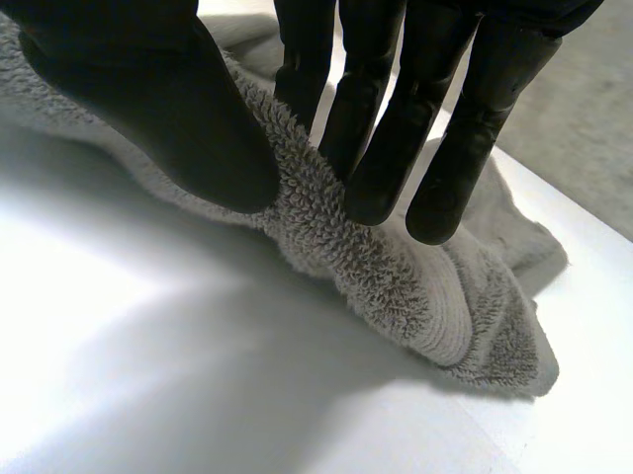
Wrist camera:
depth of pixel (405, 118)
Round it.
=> 13 cm from the camera.
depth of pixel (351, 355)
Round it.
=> 19 cm from the camera.
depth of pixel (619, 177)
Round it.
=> 56 cm from the camera.
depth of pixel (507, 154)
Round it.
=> 65 cm from the camera.
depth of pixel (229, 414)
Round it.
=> 15 cm from the camera.
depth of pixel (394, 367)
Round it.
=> 19 cm from the camera.
